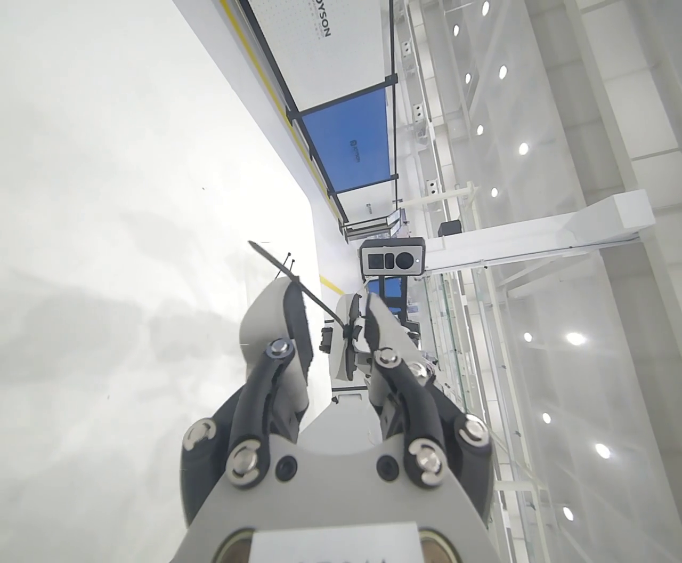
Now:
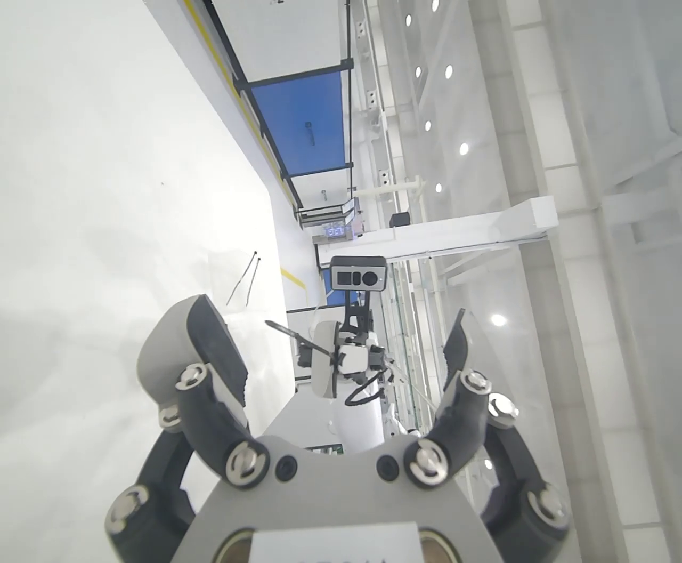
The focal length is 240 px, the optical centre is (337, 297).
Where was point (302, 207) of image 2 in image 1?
[348, 221]
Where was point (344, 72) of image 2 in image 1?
[388, 89]
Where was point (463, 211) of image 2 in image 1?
[526, 216]
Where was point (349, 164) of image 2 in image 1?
[394, 176]
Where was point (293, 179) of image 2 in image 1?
[339, 195]
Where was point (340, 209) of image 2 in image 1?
[385, 221]
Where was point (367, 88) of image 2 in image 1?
[413, 102]
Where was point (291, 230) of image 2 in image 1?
[336, 243]
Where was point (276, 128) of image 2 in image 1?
[323, 151]
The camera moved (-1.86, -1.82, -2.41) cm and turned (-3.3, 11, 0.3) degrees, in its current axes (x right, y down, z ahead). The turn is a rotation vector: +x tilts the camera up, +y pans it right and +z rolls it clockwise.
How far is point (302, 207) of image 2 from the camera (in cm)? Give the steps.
Match in image 1: (348, 221)
Lens distortion: small
Corrected for the turn = (348, 221) rotated by (3.3, -11, -0.3) degrees = (301, 205)
Shift in y = 205 - 207 = -2 px, too small to triangulate
Estimated depth: about 381.5 cm
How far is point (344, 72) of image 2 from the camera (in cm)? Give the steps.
Match in image 1: (388, 89)
Lens distortion: small
Corrected for the turn = (388, 89) rotated by (3.3, -11, -0.3) degrees = (341, 68)
Shift in y = 68 - 72 = -4 px, too small to triangulate
Estimated depth: about 199.3 cm
